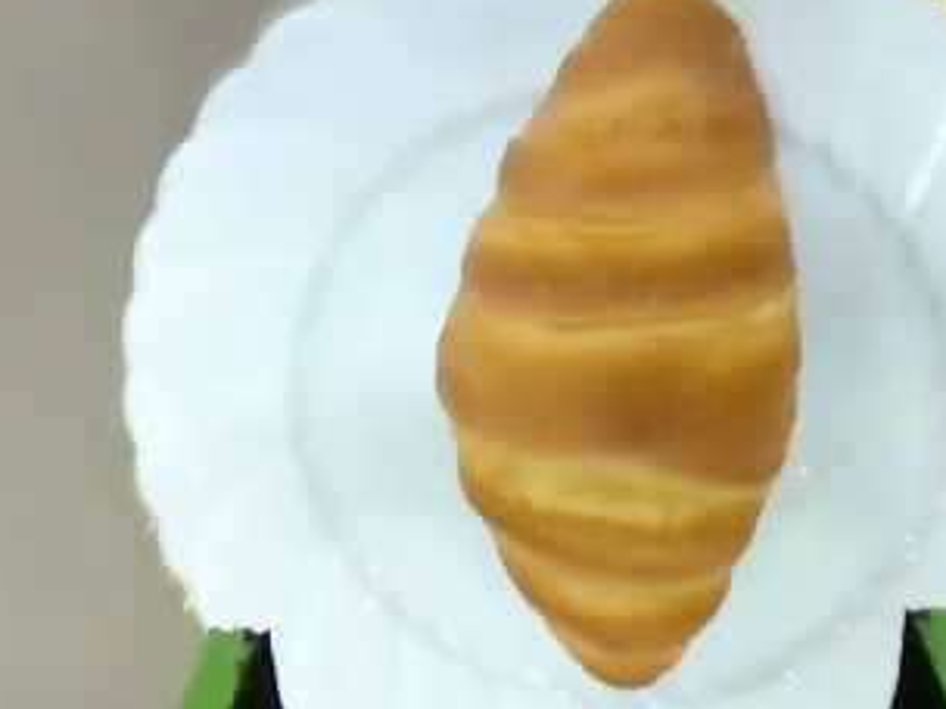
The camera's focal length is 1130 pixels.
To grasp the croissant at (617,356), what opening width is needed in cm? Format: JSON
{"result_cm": 6.5}
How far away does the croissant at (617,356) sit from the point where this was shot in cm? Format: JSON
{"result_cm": 19.3}
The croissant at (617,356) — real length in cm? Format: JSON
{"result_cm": 12.4}
